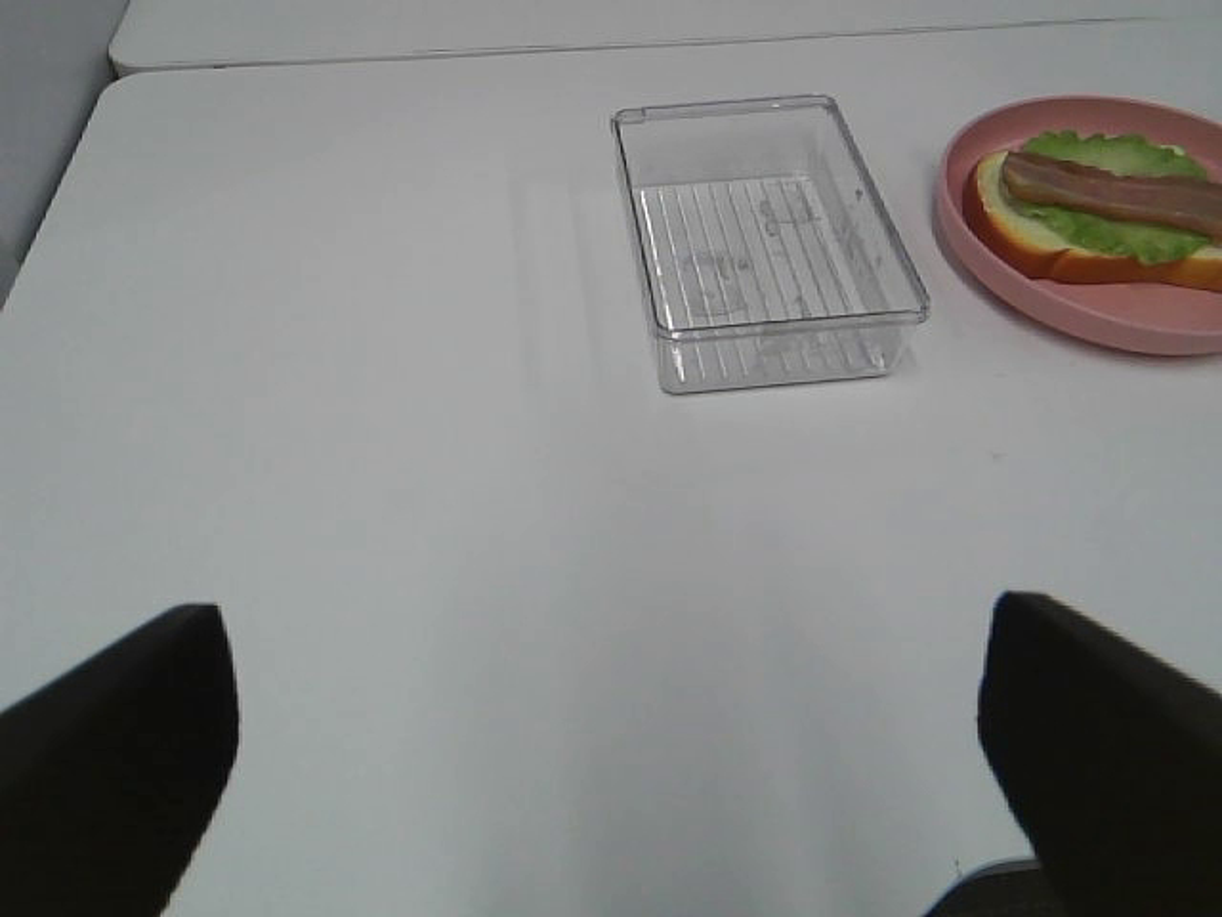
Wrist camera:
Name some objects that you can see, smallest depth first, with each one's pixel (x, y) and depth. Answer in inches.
1. pink plate: [1163, 319]; 20.0 in
2. clear plastic basket: [770, 251]; 21.7 in

